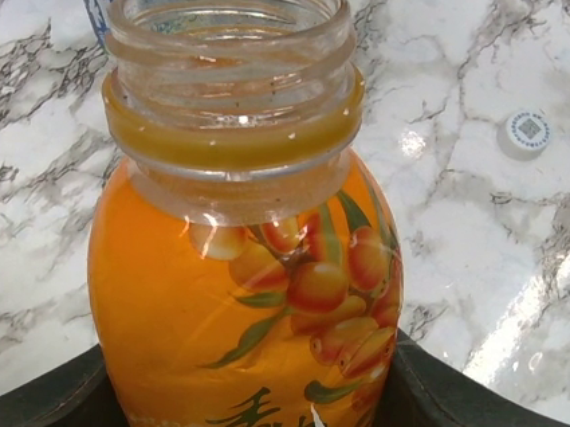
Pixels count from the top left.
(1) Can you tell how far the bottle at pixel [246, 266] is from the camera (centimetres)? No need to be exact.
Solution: 8cm
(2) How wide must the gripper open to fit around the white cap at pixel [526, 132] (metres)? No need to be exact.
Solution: 0.03m
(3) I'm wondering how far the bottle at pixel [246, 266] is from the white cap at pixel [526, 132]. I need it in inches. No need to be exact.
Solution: 12in
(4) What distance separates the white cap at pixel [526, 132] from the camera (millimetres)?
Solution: 322mm
